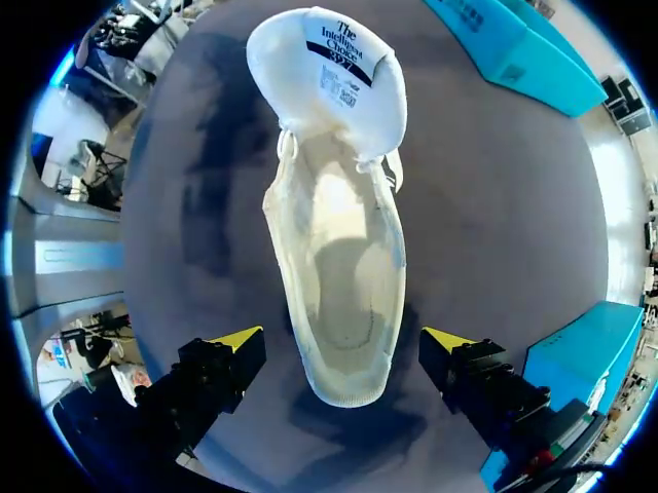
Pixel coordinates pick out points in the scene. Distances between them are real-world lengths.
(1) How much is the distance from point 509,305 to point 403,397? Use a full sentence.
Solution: The segment joining point 509,305 and point 403,397 has a length of 17.2cm.
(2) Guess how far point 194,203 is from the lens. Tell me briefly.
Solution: The scene depth at point 194,203 is 21.9cm.
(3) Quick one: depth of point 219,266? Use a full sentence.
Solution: From where the picture was taken, point 219,266 is about 21.8cm away.
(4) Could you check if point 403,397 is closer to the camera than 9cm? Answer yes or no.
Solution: no
